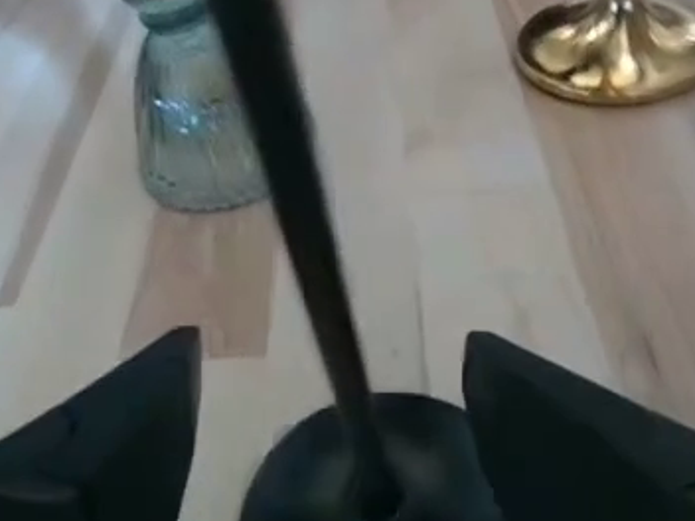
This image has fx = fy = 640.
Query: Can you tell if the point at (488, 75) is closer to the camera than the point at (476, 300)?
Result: no
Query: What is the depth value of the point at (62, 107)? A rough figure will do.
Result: 11 inches
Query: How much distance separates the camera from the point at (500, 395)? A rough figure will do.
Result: 4 inches
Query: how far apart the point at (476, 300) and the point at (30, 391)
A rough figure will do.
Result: 5 inches
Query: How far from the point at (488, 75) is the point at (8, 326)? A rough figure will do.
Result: 8 inches
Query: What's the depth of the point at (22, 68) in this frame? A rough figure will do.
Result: 12 inches
